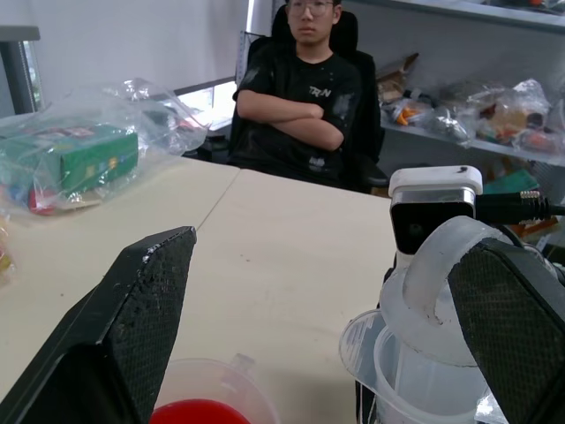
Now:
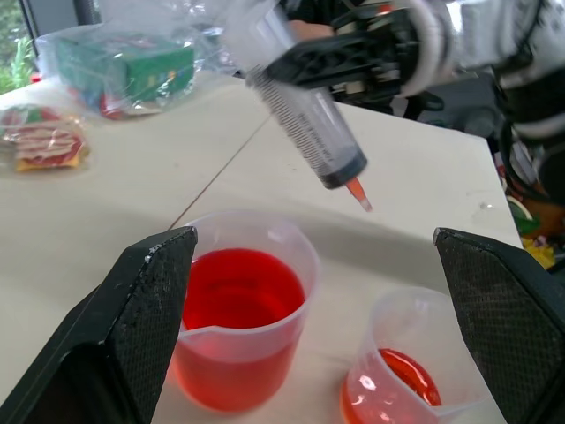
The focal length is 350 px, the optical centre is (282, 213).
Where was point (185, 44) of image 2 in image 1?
[128, 131]
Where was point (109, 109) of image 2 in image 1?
[39, 206]
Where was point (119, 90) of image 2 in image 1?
[52, 185]
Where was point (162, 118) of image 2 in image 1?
[103, 210]
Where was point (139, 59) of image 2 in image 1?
[75, 151]
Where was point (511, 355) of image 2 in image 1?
on the gripper
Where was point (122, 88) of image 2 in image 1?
[55, 183]
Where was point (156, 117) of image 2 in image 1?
[95, 209]
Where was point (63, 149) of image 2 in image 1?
out of view
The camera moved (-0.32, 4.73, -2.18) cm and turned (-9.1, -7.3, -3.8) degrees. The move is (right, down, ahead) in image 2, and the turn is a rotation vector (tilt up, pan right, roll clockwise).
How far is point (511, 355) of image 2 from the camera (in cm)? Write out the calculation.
In image 1: it moves with the camera, so can't triangulate
Estimated depth ≈ 6.8 cm
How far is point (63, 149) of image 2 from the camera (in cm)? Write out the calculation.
In image 1: out of view, so can't triangulate
Estimated depth ≈ 39.3 cm
